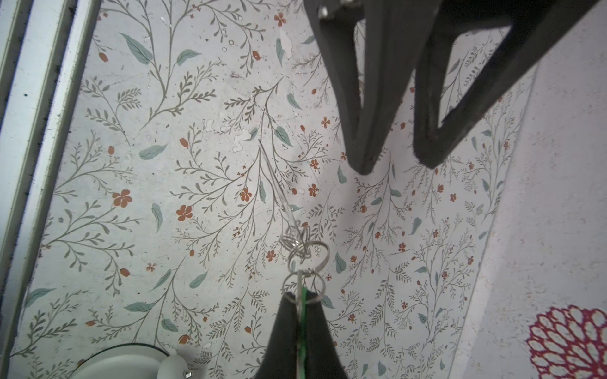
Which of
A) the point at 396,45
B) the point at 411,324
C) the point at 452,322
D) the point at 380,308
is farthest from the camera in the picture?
the point at 452,322

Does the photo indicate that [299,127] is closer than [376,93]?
No

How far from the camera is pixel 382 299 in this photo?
377mm

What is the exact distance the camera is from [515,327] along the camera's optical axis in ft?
1.396

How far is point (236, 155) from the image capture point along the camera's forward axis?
26.8 centimetres

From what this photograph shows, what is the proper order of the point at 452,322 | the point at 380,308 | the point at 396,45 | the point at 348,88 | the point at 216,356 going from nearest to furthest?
the point at 396,45
the point at 348,88
the point at 216,356
the point at 380,308
the point at 452,322

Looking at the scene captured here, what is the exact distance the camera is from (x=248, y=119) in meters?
0.269

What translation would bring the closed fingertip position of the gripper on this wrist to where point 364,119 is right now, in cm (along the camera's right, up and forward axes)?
(2.6, 7.5, -0.9)

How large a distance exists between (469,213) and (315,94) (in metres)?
0.390

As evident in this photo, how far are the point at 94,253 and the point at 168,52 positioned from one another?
8.72 inches

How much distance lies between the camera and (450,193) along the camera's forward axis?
40.5 centimetres

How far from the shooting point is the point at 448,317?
0.444 metres

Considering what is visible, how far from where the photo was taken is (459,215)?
421 millimetres

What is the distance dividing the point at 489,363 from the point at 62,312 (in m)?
0.727

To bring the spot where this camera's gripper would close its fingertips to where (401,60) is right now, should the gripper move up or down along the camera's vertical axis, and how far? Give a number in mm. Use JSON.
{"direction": "up", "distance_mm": 86}

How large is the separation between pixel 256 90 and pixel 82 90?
0.175 meters

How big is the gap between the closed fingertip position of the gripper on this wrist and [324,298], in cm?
27.2

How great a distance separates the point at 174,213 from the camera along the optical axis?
25.2 centimetres

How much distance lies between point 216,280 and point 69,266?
150 millimetres

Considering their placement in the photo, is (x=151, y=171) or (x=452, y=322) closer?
(x=151, y=171)

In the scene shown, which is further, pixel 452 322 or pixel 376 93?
pixel 452 322

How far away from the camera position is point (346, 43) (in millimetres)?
97

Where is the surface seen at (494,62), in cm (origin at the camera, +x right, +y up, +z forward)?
(7.5, 4.4, 8.2)

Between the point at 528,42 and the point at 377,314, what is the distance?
15.97 inches

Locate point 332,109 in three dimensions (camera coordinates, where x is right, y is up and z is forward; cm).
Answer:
(4.4, 10.1, 30.5)

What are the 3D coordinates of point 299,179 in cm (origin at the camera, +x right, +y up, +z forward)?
(-0.2, 0.6, 30.1)

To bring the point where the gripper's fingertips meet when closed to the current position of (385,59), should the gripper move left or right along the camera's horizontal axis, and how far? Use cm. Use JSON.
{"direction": "right", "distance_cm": 2.6}
